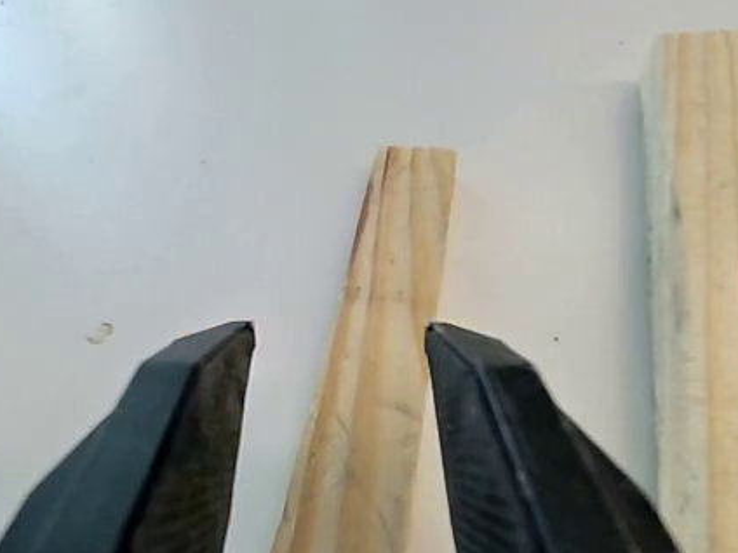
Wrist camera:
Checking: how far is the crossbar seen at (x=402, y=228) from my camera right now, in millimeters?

Approximately 149 millimeters

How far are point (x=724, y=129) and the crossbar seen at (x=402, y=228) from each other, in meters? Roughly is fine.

Approximately 0.09 meters

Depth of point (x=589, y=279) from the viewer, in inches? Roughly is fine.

Approximately 6 inches

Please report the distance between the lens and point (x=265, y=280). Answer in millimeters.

Approximately 148 millimeters

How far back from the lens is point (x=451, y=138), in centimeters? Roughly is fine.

Approximately 18 centimeters

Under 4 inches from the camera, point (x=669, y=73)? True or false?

False

